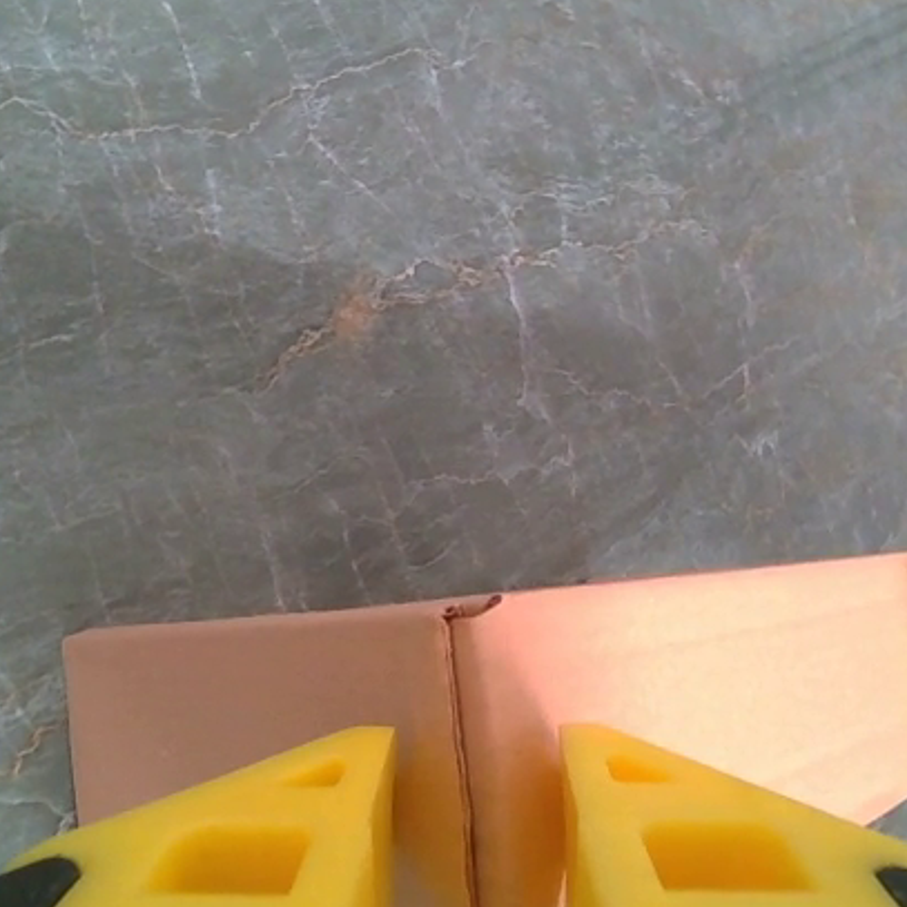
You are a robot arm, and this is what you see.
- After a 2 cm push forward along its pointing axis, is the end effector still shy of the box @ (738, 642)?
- Yes
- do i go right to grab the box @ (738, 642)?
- Yes
